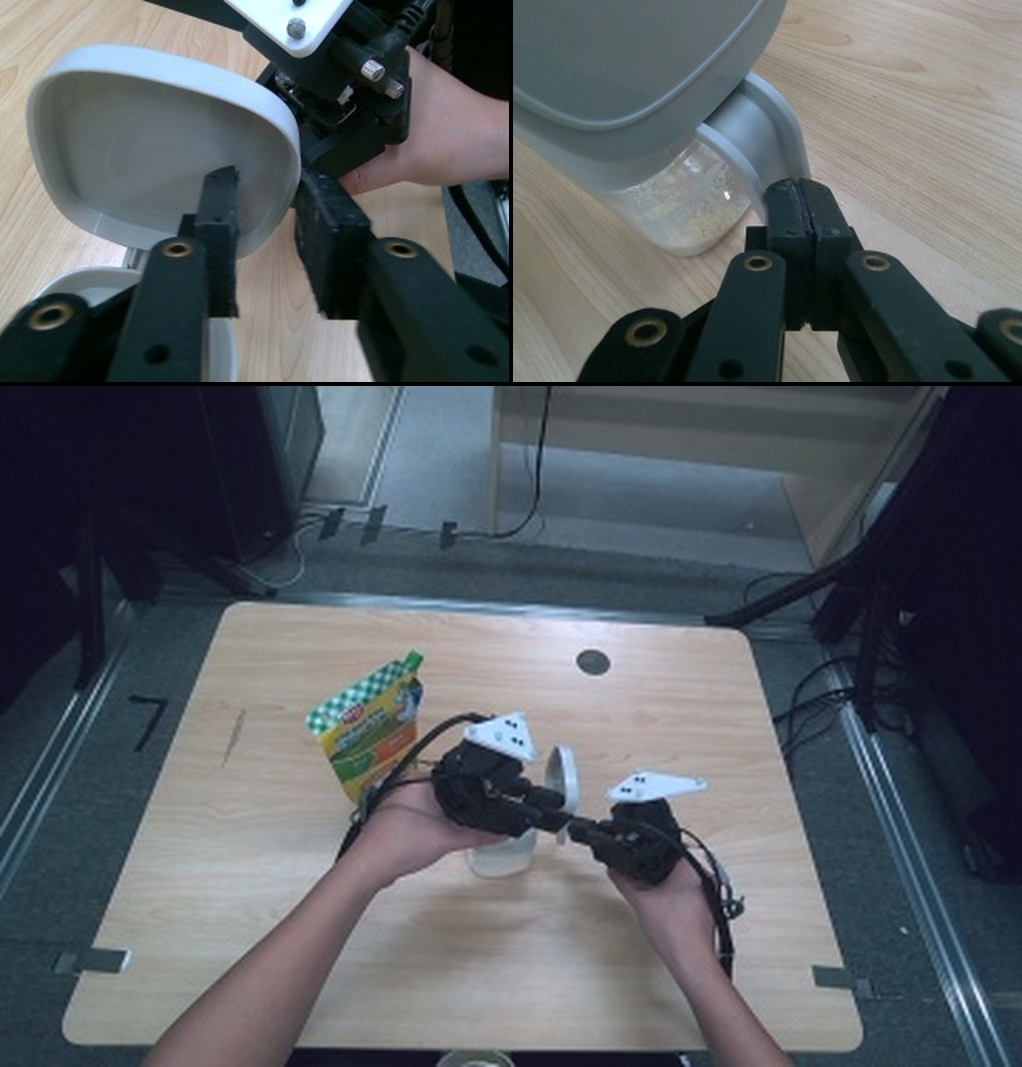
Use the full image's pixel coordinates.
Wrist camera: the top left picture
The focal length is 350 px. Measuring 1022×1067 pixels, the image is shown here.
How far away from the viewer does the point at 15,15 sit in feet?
1.094

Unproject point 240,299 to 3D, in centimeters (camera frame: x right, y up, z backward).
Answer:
(-1.0, -7.4, -23.4)

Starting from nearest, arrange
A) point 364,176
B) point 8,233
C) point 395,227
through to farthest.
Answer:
point 364,176 < point 8,233 < point 395,227

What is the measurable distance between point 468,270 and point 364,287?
51.05 inches

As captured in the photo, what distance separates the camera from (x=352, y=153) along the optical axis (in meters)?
0.158

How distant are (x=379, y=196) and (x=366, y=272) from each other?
25.7cm

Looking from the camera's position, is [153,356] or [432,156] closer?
[153,356]

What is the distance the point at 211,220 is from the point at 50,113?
44mm

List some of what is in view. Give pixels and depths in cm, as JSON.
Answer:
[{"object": "rounded-square lid", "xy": [156, 150], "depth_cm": 8.8}]

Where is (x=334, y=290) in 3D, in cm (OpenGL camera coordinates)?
(1.8, -2.3, -8.1)

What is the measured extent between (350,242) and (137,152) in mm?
57

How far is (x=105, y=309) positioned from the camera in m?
0.065

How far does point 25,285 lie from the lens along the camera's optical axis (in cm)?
20.3

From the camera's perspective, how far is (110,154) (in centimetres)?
9.6

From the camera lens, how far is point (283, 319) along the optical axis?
23.3 cm

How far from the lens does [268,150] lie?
85 millimetres

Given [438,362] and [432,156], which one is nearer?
[438,362]

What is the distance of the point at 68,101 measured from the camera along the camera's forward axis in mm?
76
